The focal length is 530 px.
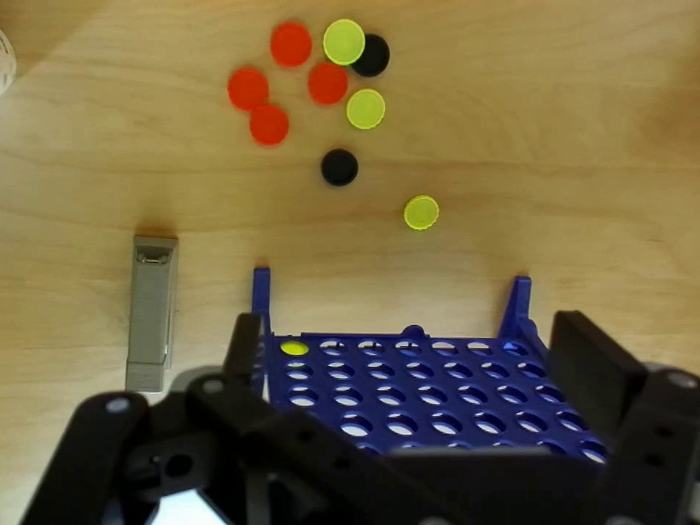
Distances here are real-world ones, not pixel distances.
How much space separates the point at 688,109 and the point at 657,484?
0.523 metres

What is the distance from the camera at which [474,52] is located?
443 mm

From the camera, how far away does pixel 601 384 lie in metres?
0.137

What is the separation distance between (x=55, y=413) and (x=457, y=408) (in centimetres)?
40.7

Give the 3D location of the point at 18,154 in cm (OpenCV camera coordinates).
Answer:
(-26.5, -8.6, 40.9)

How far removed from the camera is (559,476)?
9.3cm

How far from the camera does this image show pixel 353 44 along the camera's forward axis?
0.413m

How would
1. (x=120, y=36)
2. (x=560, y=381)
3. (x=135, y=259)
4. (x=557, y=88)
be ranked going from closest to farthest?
(x=560, y=381) → (x=120, y=36) → (x=135, y=259) → (x=557, y=88)

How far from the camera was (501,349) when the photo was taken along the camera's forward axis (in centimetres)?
49.4

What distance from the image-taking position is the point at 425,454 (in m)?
0.096

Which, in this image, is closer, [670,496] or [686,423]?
[670,496]

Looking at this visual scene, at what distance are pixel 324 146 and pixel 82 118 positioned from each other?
19.4 cm

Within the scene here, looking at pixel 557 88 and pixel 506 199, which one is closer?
pixel 557 88

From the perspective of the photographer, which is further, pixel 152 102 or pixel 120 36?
pixel 152 102

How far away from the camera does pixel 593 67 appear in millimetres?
469

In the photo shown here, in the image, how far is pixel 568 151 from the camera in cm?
50.1

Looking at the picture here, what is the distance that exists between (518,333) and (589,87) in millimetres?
232

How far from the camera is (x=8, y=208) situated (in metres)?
0.427

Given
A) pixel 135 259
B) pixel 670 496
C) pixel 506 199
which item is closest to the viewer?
pixel 670 496

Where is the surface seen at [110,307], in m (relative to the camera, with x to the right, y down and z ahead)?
(-0.225, 0.042, 0.487)

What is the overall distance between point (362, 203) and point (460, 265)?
0.405 ft

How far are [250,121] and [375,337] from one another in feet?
0.718

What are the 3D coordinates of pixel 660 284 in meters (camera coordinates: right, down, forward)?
(0.328, 0.023, 0.595)
